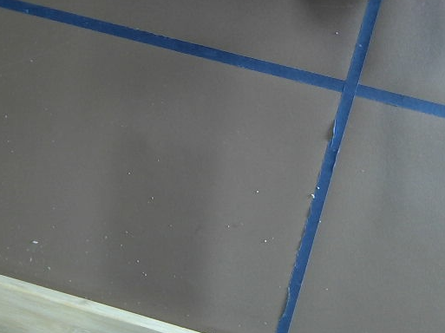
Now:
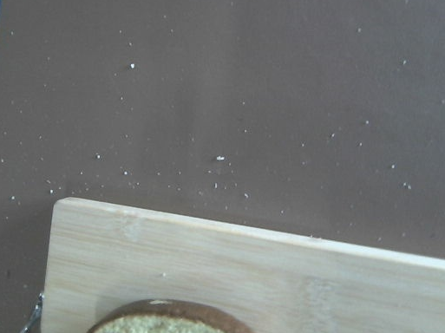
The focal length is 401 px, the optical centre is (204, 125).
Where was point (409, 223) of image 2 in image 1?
[143, 296]
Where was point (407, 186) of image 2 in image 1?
[144, 274]
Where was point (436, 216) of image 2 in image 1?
[158, 294]
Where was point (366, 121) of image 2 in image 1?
[126, 232]
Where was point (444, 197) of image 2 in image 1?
[164, 283]
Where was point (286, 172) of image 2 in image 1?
[75, 256]
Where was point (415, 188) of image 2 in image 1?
[149, 276]
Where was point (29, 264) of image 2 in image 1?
out of view
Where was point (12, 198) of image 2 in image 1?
out of view
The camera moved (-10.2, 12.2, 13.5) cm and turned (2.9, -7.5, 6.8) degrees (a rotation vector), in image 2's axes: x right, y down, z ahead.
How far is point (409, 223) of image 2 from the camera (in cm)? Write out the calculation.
In image 1: (143, 296)
Lens distortion: small
Without the rotation = (143, 296) rotated by (-2.9, 7.5, -6.8) degrees = (217, 322)
Parallax in x = 217 - 409 = -192 px
Pixels from centre = 217 - 204 = 13 px
Depth = (focal length * move right - pixels from centre * move ahead) / parallax = (401 * (-10.2) - 13 * 13.5) / (-192) = (-4090.2 - 175.5) / (-192) = -4265.7 / (-192) = 22.2 cm
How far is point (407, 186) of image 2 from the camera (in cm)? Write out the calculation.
In image 1: (144, 274)
Lens distortion: small
Without the rotation = (144, 274) rotated by (-2.9, 7.5, -6.8) degrees = (216, 299)
Parallax in x = 216 - 407 = -191 px
Pixels from centre = 216 - 204 = 12 px
Depth = (focal length * move right - pixels from centre * move ahead) / parallax = (401 * (-10.2) - 12 * 13.5) / (-191) = (-4090.2 - 162) / (-191) = -4252.2 / (-191) = 22.3 cm
